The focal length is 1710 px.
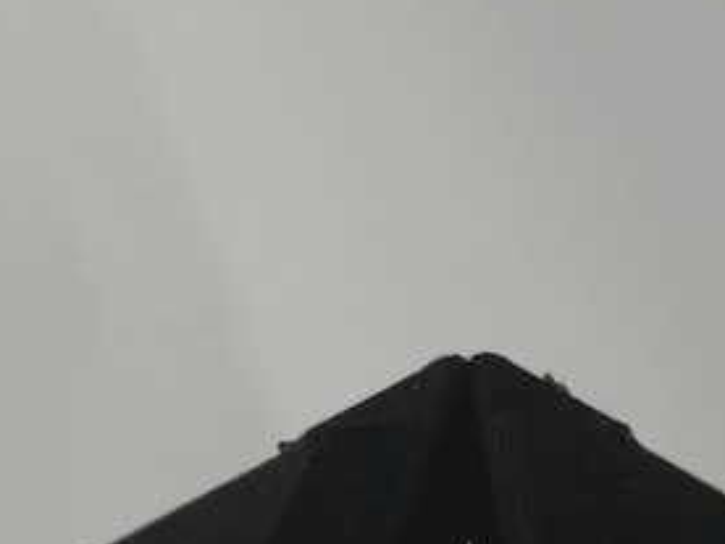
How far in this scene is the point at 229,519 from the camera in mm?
102

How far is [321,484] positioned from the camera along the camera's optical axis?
10.8cm

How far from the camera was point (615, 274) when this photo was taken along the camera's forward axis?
12.53 inches

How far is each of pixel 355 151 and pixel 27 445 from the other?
0.083 m

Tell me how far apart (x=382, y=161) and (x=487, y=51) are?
30 mm

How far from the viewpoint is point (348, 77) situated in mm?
336

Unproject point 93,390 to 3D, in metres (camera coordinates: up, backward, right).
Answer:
(-0.022, -0.320, -0.050)

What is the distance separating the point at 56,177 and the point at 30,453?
5.4 cm

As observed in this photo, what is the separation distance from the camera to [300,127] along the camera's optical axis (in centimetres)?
33.3

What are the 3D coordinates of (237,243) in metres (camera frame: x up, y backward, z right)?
(0.005, -0.327, -0.024)

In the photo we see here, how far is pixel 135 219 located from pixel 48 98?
31mm

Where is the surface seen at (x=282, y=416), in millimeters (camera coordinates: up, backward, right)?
(-27, -316, -15)

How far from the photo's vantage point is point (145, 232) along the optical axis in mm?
329

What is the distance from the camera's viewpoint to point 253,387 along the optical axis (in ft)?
1.043

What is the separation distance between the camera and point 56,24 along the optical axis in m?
0.344

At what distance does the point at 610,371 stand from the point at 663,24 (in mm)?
71

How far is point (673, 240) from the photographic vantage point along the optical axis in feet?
1.047

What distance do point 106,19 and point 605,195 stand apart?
104mm
